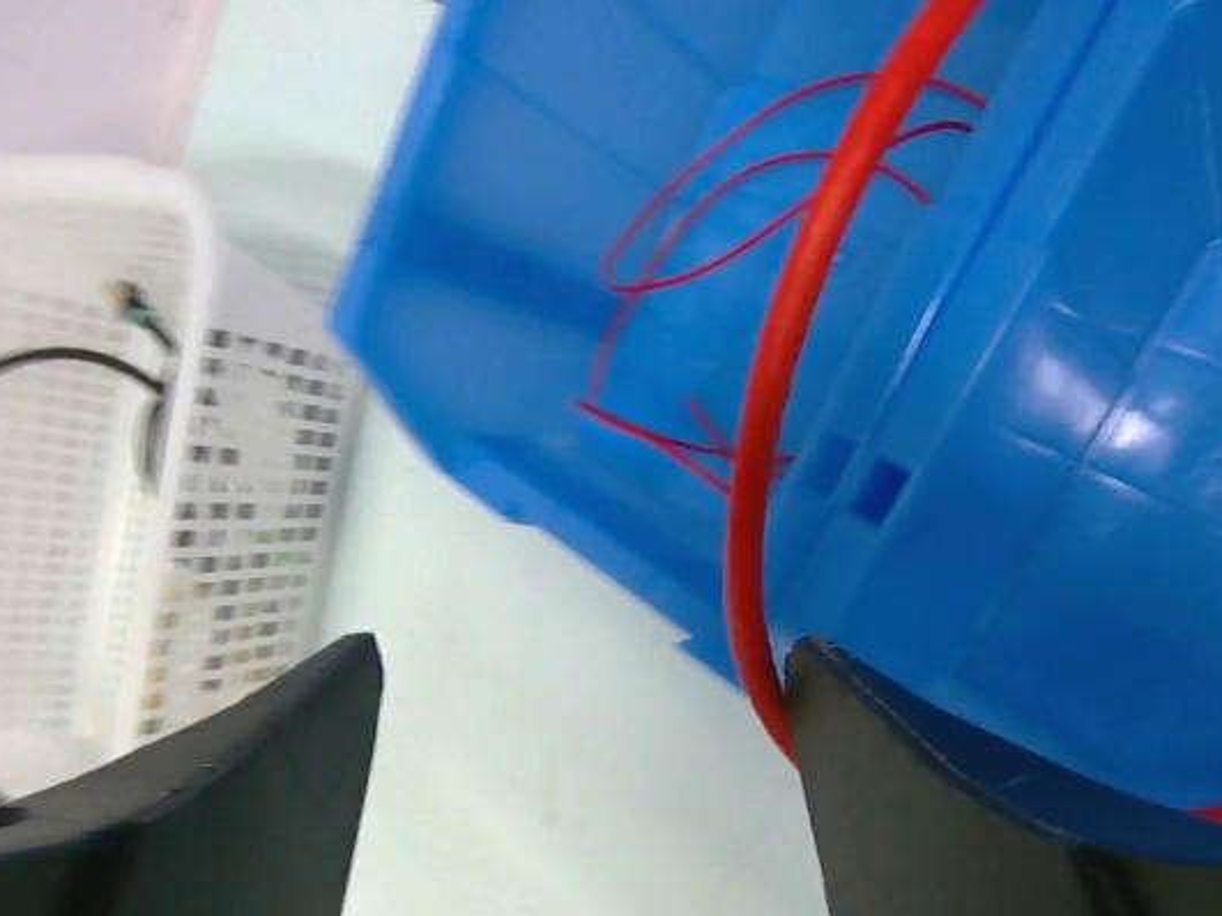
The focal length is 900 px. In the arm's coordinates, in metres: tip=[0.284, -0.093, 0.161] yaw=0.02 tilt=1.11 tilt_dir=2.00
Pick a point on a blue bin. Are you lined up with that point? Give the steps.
Blue bin: at (1048, 491)
Where the gripper would land if lowered straight down: (894, 640)
Gap right in the picture ≈ 0.045 m
Gap up in the picture ≈ 0.038 m
Picture right, in the arm's axes = (cos(yaw), sin(yaw)) = (cos(0.02), sin(0.02)) = (1.000, 0.020)
Picture up, in the arm's axes = (-sin(yaw), cos(yaw)) = (-0.020, 1.000)
Move = gap right * picture right + gap up * picture up = 0.045 * (1.000, 0.020) + 0.038 * (-0.020, 1.000) = (0.044, 0.039) m
New position = tip + move = (0.284, -0.093) + (0.044, 0.039) = (0.328, -0.054) m
Length of the move = sqrt(0.044^2 + 0.039^2) = 0.059 m
Lined up (within 0.02 m)? 0.059 >= 0.02, so no
